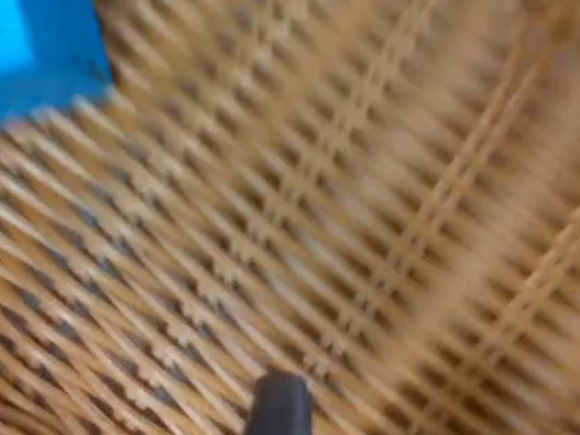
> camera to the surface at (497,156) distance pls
The range from the camera to the surface at (497,156) is 6.6 inches.
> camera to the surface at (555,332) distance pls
The range from the camera to the surface at (555,332) is 6.7 inches.
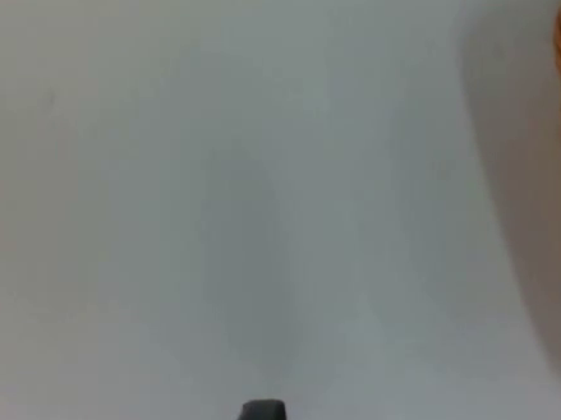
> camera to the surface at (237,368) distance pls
The range from the camera to the surface at (237,368) is 13.0 inches.
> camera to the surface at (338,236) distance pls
The range from the camera to the surface at (338,236) is 13.5 inches.
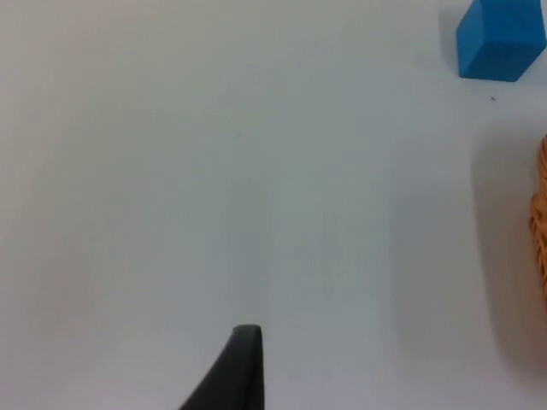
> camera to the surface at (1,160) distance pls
The range from the camera to the surface at (1,160) is 14.9 inches.
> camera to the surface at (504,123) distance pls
The range from the camera to the surface at (504,123) is 16.8 inches.
